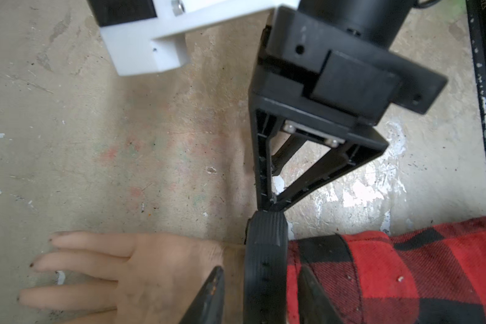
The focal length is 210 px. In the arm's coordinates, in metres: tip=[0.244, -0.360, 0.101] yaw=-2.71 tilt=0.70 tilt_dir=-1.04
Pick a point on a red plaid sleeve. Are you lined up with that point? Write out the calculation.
Red plaid sleeve: pixel (417, 283)
Spot straight below the gripper: (264, 272)
Offset right in the image ≈ 0.092 m
Offset up in the image ≈ -0.013 m
Image right, in the arm's axes = (cos(yaw), sin(yaw)) = (cos(-2.71), sin(-2.71)) = (-0.908, -0.418)
Image up, in the arm's axes = (-sin(yaw), cos(yaw)) = (0.418, -0.908)
Move = offset right × image right + offset up × image up = 0.092 × (-0.908, -0.418) + (-0.013) × (0.418, -0.908) = (-0.089, -0.027) m
Goal = tip + move = (0.244, -0.360) + (-0.089, -0.027) = (0.155, -0.387) m
Distance to move = √((-0.089)² + (-0.027)²) = 0.093 m
Lined up (within 0.02 m)? 0.093 ≥ 0.02, so no
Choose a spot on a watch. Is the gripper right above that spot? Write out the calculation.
Watch: pixel (265, 268)
Spot straight below the gripper: (264, 272)
Offset right in the image ≈ 0.000 m
Offset up in the image ≈ 0.001 m
Image right, in the arm's axes = (cos(yaw), sin(yaw)) = (cos(-2.71), sin(-2.71)) = (-0.908, -0.418)
Image up, in the arm's axes = (-sin(yaw), cos(yaw)) = (0.418, -0.908)
Move = offset right × image right + offset up × image up = 0.000 × (-0.908, -0.418) + 0.001 × (0.418, -0.908) = (0.000, -0.001) m
Goal = tip + move = (0.244, -0.360) + (0.000, -0.001) = (0.244, -0.361) m
Distance to move = √(0.000² + (-0.001)²) = 0.001 m
Lined up (within 0.02 m)? 0.001 < 0.02, so yes
